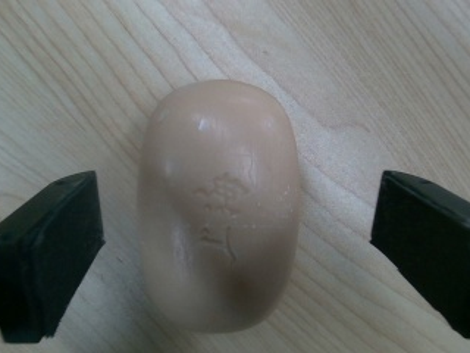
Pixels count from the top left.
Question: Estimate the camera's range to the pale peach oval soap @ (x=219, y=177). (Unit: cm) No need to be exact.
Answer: 10 centimeters

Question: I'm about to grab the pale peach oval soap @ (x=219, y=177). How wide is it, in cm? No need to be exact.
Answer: 5 centimeters

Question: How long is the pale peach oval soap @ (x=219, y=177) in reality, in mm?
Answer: 88 millimeters

